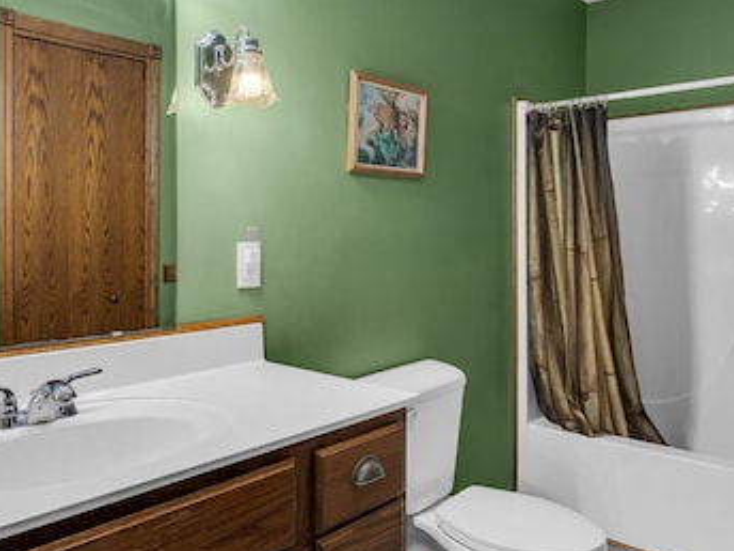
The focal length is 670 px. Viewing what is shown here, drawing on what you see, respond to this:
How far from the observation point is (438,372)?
209 centimetres

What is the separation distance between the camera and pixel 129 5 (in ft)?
4.77

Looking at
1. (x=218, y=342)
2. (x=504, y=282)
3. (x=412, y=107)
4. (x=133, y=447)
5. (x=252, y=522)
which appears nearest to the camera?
(x=252, y=522)

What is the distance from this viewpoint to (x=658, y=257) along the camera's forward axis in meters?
3.01

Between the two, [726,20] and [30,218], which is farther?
[726,20]

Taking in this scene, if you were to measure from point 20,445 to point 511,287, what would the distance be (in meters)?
1.96

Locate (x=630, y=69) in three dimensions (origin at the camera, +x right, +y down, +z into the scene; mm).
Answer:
(1222, -958, 3045)

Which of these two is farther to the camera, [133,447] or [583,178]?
[583,178]

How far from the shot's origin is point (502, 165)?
262 centimetres

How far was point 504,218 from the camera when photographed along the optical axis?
8.72 ft

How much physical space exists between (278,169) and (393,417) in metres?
0.76

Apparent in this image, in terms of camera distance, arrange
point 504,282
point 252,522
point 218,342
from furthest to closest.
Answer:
point 504,282, point 218,342, point 252,522

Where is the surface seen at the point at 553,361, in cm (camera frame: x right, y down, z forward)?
(73, 34, 263)

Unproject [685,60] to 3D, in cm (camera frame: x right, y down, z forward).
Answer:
(140, -94, 288)

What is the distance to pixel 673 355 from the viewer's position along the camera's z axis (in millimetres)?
2979

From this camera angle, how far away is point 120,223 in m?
1.45

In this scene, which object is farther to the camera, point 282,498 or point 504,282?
point 504,282

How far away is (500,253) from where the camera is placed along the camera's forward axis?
2649 millimetres

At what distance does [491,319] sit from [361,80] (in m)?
1.10

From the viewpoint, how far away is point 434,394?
1.99 metres

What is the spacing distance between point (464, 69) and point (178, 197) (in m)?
1.29

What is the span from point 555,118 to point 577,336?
0.83m

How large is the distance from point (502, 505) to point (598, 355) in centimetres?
83
